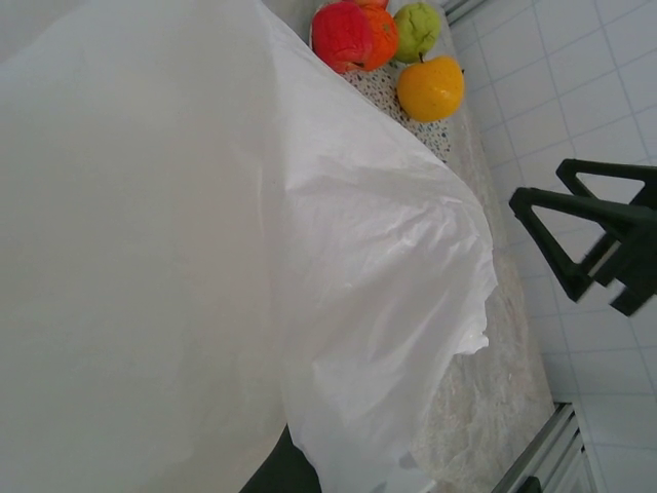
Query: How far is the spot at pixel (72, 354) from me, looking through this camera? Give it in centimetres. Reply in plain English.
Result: Close to 21.5 centimetres.
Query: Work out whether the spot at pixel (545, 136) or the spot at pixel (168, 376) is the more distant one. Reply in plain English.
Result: The more distant is the spot at pixel (545, 136).
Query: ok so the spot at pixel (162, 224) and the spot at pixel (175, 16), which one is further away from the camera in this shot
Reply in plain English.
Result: It's the spot at pixel (175, 16).
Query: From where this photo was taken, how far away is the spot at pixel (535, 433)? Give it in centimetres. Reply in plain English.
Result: Maybe 56.5 centimetres.
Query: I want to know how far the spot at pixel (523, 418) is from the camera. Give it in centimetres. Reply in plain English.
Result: Roughly 55.1 centimetres from the viewpoint.
